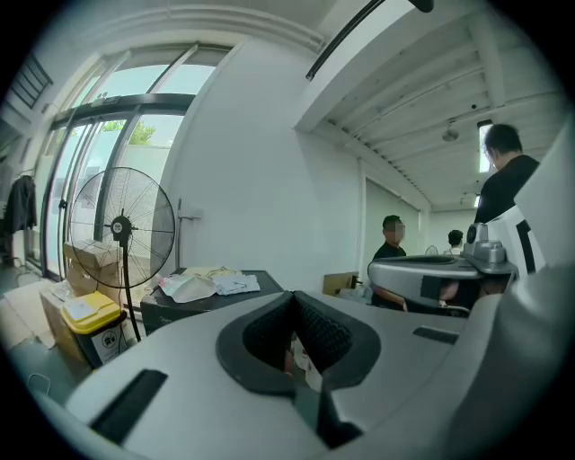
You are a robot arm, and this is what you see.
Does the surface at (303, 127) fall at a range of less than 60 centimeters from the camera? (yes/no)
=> no
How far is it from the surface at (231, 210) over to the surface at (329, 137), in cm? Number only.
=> 145.4
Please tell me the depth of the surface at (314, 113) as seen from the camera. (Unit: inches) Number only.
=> 44.0
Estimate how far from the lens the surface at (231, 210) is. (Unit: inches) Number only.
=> 42.3
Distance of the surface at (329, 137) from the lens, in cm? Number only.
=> 147.9
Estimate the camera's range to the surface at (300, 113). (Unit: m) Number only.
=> 1.203
